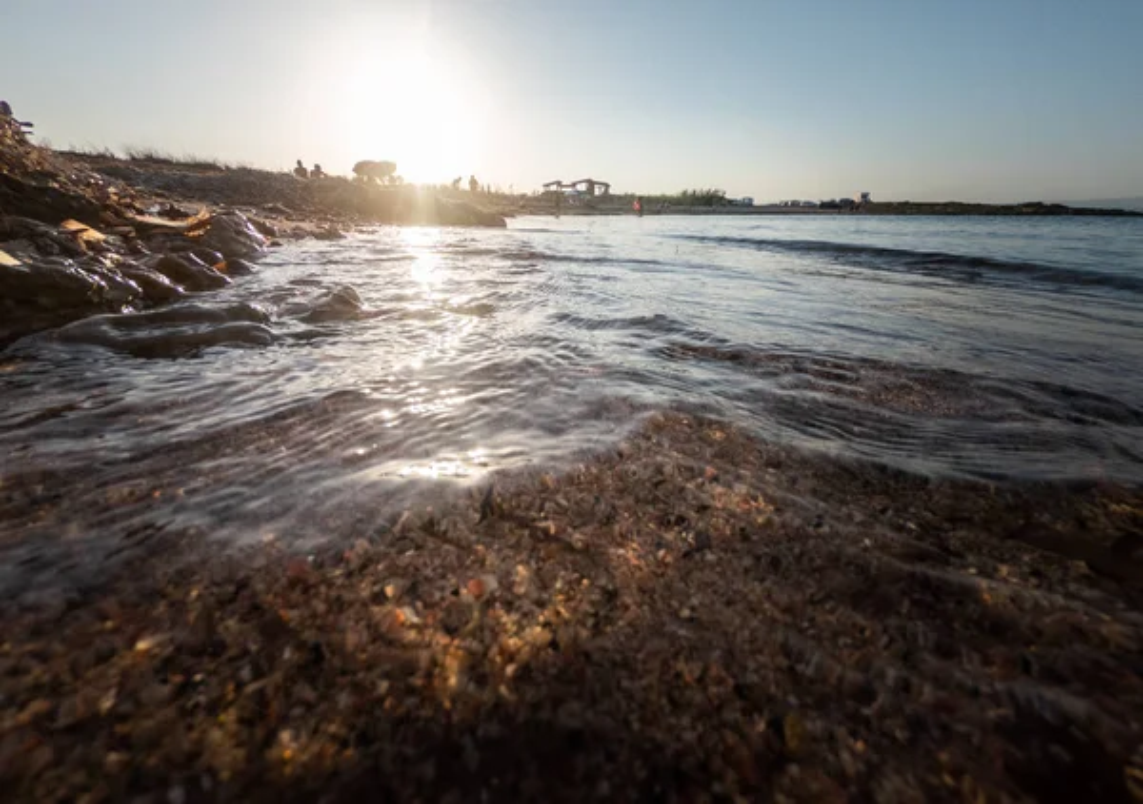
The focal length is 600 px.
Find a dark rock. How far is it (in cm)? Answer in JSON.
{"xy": [189, 273], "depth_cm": 147.5}
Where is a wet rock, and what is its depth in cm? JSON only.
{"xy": [172, 330], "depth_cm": 102.6}
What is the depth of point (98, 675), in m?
0.404
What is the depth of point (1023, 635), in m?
0.443
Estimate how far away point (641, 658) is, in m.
0.426
